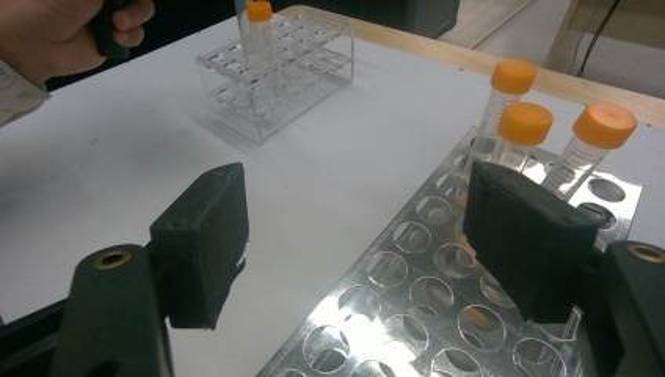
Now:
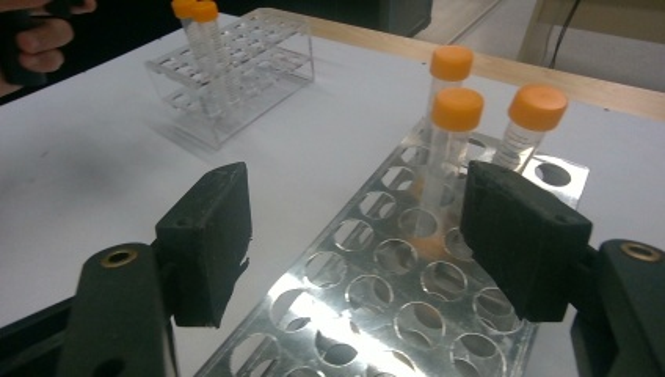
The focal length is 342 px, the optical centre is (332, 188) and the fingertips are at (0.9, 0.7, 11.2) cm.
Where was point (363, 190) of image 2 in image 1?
[418, 195]
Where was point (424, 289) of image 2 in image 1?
[484, 294]
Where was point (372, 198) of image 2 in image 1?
[429, 203]
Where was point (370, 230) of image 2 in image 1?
[428, 233]
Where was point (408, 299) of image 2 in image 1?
[469, 302]
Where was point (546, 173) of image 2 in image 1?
[600, 189]
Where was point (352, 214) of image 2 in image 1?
[408, 217]
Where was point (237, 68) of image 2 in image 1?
[284, 67]
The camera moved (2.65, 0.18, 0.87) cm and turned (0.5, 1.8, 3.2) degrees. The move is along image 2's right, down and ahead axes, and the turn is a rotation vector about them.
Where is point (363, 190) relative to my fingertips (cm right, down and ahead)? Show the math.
Match in image 1: (418, 195)
Lens distortion: small
Corrected for the turn = (418, 195) rotated by (-0.5, -1.8, -3.2) degrees = (407, 193)
Shift in x = 407 − 363 = 44 px
Pixels from centre = 407 − 332 = 75 px
Depth = (focal length × move right − pixels from centre × move ahead) / shift = (342 × 2.65 − 75 × 0.87) / 44 = (906.3 − 65.25) / 44 = 841.05 / 44 = 19.1 cm
Right of the camera = (x − centre x) × depth / focal length = (363 − 332) × 19.1 / 342 = 1.7 cm
Down from the camera = (y − centre y) × depth / focal length = (190 − 188) × 19.1 / 342 = 0.1 cm
From the fingertips = (right, down, depth) − fingertips = (1.7, 0.1, 19.1) − (0.9, 0.7, 11.2) = (0.8, -0.6, 7.9) cm
Between the fingers? no
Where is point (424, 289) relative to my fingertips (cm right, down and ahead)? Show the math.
Match in image 1: (484, 294)
Lens distortion: small
Corrected for the turn = (484, 294) rotated by (-0.5, -1.8, -3.2) degrees = (477, 288)
Shift in x = 477 − 424 = 53 px
Pixels from centre = 477 − 332 = 145 px
Depth = (focal length × move right − pixels from centre × move ahead) / shift = (342 × 2.65 − 145 × 0.87) / 53 = (906.3 − 126.15) / 53 = 780.15 / 53 = 14.7 cm
Right of the camera = (x − centre x) × depth / focal length = (424 − 332) × 14.7 / 342 = 4.0 cm
Down from the camera = (y − centre y) × depth / focal length = (289 − 188) × 14.7 / 342 = 4.3 cm
From the fingertips = (right, down, depth) − fingertips = (4.0, 4.3, 14.7) − (0.9, 0.7, 11.2) = (3.1, 3.6, 3.5) cm
Between the fingers? no
